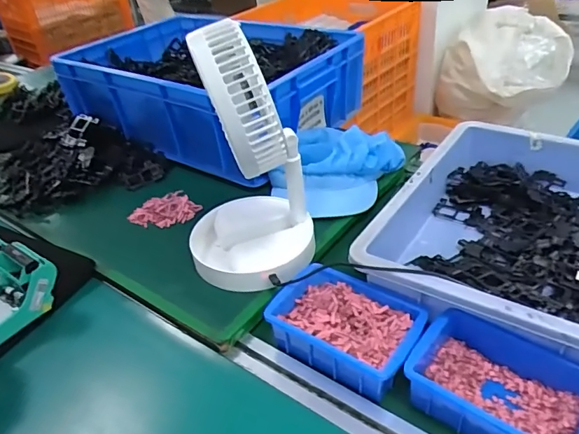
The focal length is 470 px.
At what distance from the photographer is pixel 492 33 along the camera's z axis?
1337mm

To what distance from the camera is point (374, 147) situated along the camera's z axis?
0.658m

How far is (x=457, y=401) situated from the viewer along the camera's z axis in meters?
0.407

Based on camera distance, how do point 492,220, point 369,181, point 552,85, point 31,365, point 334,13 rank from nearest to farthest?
point 31,365 < point 492,220 < point 369,181 < point 552,85 < point 334,13

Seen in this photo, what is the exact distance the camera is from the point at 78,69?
2.511 ft

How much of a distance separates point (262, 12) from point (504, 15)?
720mm

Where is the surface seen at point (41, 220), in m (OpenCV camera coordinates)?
(-0.375, 0.005, 0.709)

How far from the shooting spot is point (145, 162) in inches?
29.74

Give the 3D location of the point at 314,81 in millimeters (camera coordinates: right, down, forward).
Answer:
(39, -208, 721)

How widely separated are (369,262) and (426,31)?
1.138m

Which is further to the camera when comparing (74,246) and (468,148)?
(468,148)

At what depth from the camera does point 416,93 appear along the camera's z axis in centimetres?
149.3

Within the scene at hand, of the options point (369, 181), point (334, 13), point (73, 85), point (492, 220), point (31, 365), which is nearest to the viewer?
point (31, 365)

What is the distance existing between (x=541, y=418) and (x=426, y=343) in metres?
0.114

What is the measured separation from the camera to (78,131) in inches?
29.90

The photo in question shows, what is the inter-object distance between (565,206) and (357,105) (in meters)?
0.405

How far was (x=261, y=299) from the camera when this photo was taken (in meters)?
0.544

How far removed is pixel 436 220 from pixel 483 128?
0.556ft

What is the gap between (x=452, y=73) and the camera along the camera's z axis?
56.25 inches

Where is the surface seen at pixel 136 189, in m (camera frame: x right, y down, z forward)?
(-0.239, -0.043, 0.730)

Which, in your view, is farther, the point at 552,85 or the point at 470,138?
the point at 552,85

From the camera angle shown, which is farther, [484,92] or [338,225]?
[484,92]

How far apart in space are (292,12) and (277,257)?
45.94 inches
